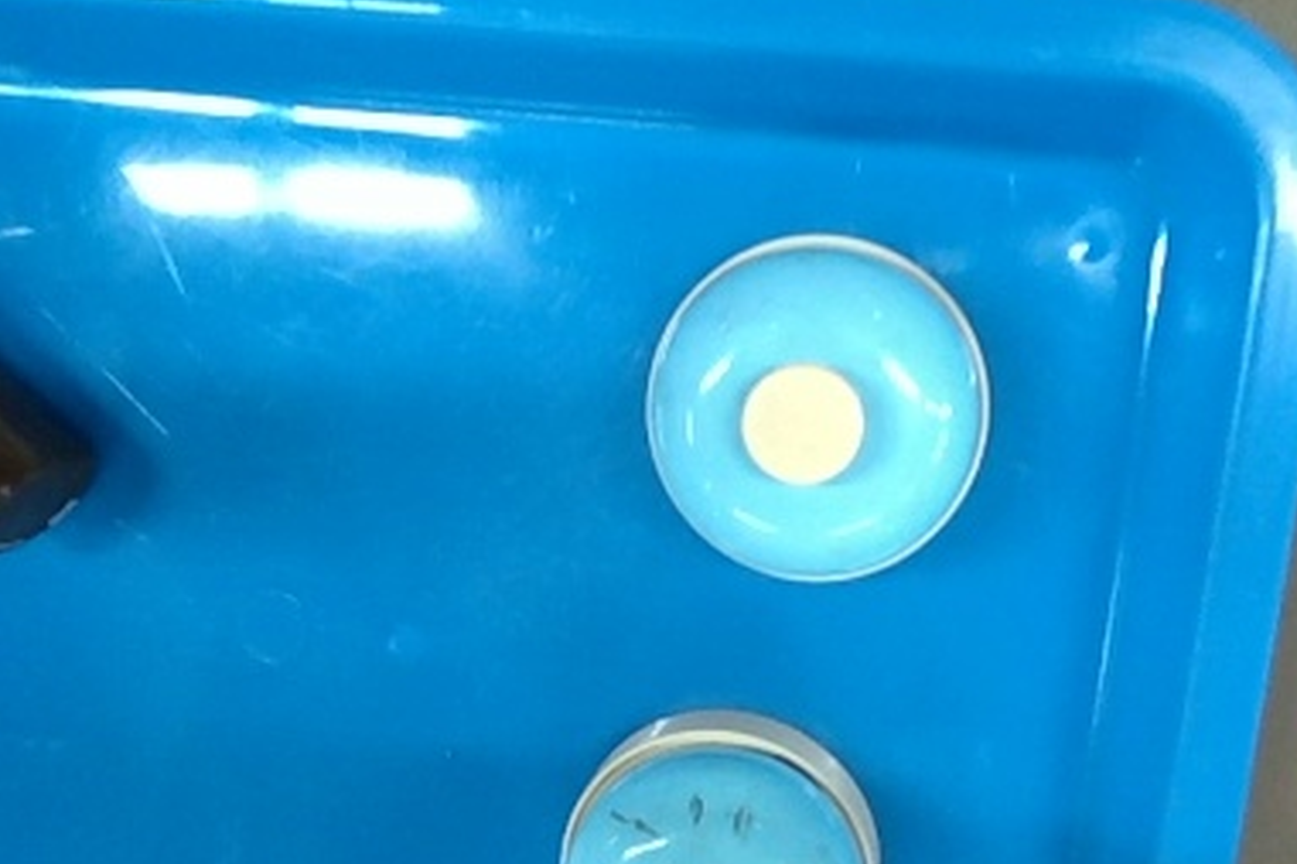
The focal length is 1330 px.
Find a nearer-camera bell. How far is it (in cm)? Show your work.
Location: (820, 408)
Endpoints: (697, 286), (940, 529)
Size in pixels = √((940 − 697)² + (529 − 286)²) = 344 px
Actual size ≈ 6.0 cm
Distance = focal length × actual size / size in pixels = 1330 × 6.0 / 344 = 23.2 cm
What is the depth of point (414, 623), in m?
0.277
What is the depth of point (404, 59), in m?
0.242
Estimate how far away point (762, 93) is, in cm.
23.7
